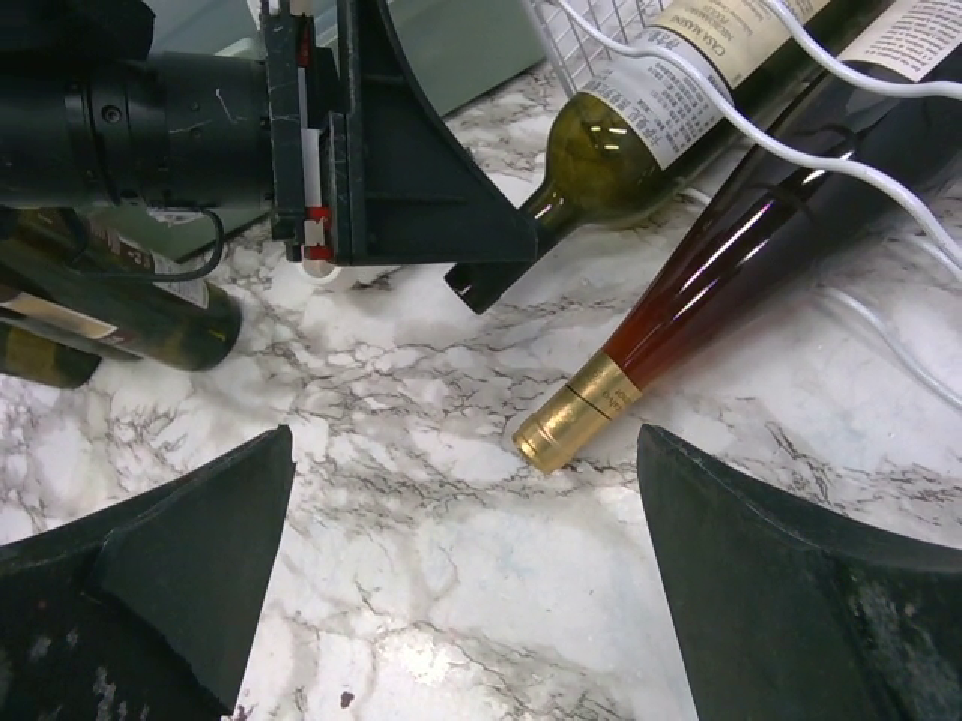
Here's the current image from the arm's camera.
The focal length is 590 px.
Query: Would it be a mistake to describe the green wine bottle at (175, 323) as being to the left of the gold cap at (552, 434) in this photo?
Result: no
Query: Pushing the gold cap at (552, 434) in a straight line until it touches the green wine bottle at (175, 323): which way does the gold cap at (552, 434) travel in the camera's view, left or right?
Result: left
